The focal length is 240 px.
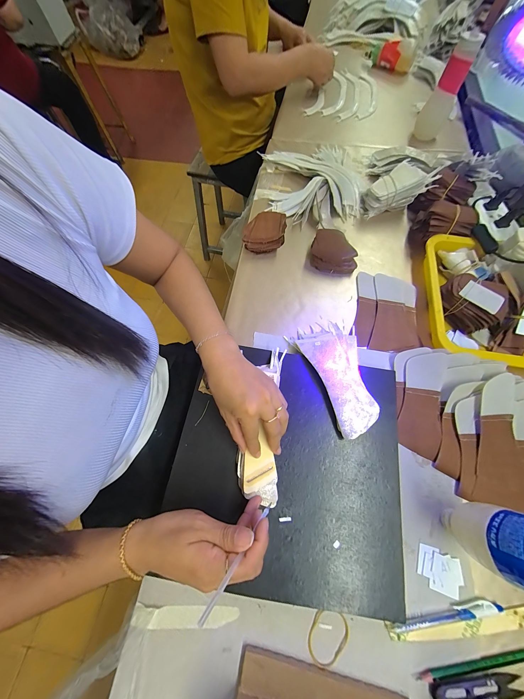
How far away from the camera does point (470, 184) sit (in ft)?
1.535

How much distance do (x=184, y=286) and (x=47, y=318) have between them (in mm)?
189

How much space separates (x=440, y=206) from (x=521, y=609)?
0.600 meters

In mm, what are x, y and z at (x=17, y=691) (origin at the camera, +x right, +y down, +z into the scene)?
(-811, 1133, 783)

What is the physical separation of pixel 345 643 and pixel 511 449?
33.1cm

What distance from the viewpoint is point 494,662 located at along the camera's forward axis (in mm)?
264

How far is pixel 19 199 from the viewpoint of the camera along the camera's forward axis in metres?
0.158

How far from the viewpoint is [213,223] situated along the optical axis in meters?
1.534

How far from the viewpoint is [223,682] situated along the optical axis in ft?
0.859

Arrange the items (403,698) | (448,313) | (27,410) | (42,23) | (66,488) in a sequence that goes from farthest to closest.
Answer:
(42,23), (448,313), (403,698), (66,488), (27,410)

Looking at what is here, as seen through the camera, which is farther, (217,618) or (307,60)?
(307,60)

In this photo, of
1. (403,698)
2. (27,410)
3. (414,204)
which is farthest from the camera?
(414,204)

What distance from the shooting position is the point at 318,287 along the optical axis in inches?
18.34

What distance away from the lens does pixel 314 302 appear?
0.451 metres

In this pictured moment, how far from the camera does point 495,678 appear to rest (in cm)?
25.9

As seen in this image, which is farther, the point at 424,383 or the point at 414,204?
the point at 414,204

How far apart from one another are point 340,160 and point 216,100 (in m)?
0.464

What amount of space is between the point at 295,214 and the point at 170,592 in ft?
2.203

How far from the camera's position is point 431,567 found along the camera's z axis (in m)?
0.296

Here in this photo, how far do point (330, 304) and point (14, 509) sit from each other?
45.9cm

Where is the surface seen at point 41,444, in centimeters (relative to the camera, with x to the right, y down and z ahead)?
(-16.7, 7.2, 17.9)

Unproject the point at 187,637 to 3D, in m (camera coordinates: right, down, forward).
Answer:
(-0.086, 0.335, 0.275)

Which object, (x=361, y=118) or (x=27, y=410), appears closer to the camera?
(x=27, y=410)
